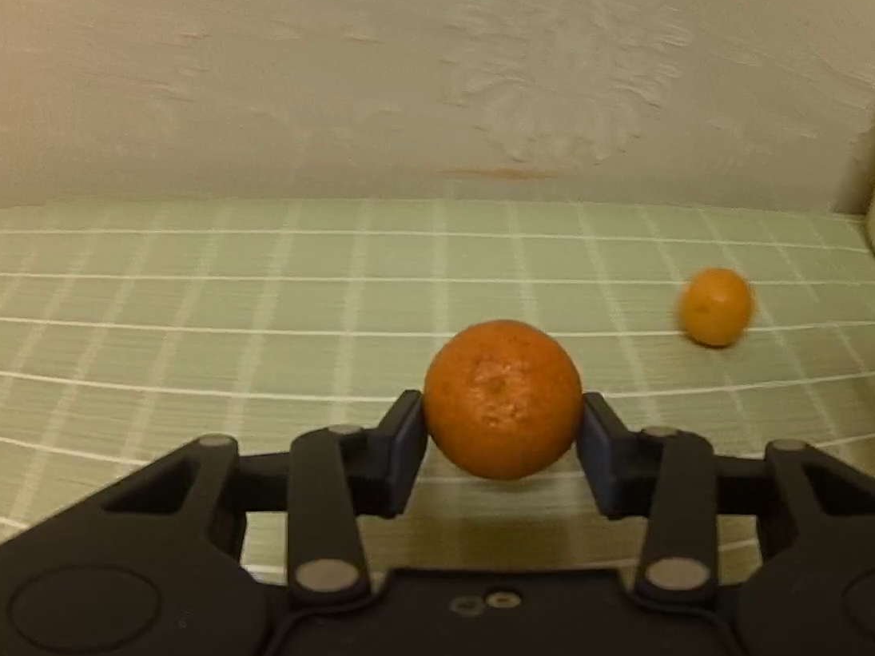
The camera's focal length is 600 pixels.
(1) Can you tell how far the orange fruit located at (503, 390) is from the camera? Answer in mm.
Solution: 136
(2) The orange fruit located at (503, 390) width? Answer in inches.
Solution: 1.5
